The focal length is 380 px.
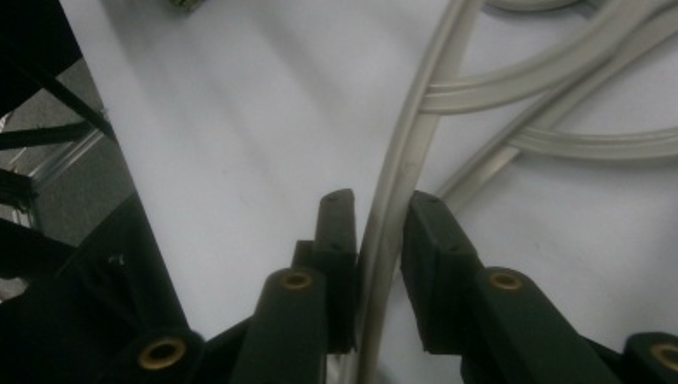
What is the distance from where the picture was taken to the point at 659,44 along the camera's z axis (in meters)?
0.128

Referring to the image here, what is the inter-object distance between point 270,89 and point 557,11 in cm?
12.6

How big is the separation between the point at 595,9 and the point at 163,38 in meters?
0.217

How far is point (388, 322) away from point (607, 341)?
0.218ft

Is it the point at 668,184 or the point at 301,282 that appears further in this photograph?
the point at 668,184

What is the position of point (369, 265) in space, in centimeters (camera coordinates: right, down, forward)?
(0.8, 1.9, 9.6)

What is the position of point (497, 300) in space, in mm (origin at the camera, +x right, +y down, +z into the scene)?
(27, 18, 63)

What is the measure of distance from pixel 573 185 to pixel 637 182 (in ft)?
0.059

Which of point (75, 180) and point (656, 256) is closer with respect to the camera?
point (656, 256)

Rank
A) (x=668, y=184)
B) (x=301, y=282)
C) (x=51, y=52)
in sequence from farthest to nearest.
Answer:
1. (x=51, y=52)
2. (x=668, y=184)
3. (x=301, y=282)

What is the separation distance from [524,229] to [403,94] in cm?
7.1

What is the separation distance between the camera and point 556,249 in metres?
0.121

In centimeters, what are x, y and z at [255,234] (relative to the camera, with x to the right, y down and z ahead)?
(-3.6, 1.8, 16.3)

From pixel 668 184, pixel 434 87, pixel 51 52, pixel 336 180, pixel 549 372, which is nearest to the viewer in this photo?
pixel 549 372

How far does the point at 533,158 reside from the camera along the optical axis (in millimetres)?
132

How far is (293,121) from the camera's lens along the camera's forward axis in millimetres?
173

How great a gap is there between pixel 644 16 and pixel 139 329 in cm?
30.6

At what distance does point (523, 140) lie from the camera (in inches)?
5.00

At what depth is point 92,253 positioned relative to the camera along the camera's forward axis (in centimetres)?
32.0

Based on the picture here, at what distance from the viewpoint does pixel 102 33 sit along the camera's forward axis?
0.805 feet

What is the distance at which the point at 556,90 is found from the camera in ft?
0.419

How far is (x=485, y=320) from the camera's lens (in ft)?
0.203
